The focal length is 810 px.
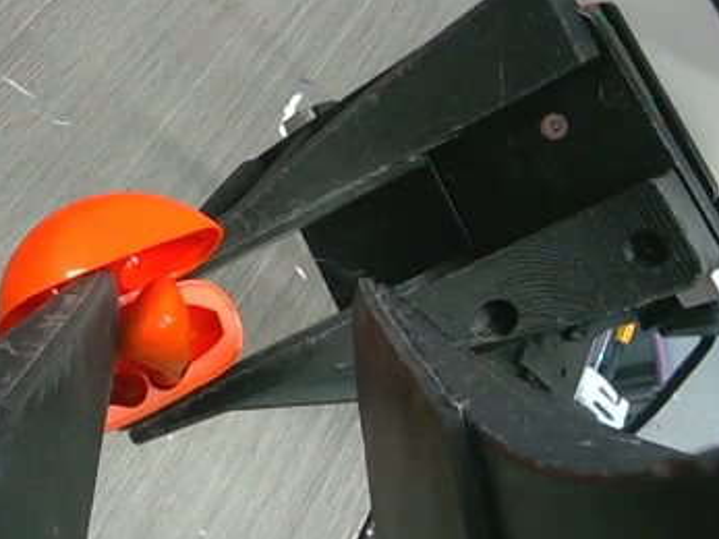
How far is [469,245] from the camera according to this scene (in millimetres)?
202

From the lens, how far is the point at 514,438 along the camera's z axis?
3.15 inches

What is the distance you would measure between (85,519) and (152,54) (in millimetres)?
334

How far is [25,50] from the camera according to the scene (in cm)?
37.2

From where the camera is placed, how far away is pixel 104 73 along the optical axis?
1.289 ft

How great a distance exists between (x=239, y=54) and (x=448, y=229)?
278mm

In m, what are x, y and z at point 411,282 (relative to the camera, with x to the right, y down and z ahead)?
(0.011, 0.003, 0.181)

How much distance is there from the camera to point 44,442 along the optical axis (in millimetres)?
93

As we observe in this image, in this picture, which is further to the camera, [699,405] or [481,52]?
[699,405]

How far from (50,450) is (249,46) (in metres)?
0.382

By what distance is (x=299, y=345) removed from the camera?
174mm

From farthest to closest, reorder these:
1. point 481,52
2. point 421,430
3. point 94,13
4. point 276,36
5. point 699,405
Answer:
point 699,405 > point 276,36 > point 94,13 > point 481,52 > point 421,430

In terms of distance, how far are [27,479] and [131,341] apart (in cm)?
6.1

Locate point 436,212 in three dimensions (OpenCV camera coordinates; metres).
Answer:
(0.018, -0.014, 0.203)

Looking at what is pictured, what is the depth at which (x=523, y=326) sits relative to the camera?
0.176 meters

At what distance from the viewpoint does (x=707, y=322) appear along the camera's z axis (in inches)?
16.10

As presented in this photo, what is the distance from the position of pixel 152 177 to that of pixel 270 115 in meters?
0.083

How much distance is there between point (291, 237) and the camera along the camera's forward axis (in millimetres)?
432

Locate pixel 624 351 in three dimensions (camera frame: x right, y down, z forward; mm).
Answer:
(166, 51, 549)

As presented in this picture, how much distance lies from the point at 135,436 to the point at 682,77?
0.138 metres

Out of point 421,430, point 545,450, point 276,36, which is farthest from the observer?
point 276,36

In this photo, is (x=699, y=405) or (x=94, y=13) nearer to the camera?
(x=94, y=13)

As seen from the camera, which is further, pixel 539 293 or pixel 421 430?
pixel 539 293
